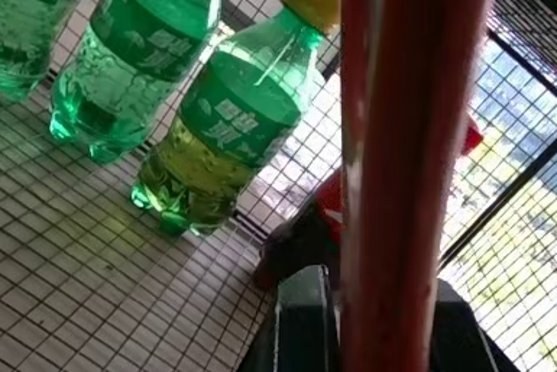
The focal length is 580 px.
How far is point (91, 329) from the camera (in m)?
0.239
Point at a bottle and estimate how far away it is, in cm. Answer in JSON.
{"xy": [251, 94], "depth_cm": 30.3}
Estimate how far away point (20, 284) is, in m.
0.233
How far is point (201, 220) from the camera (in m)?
0.346
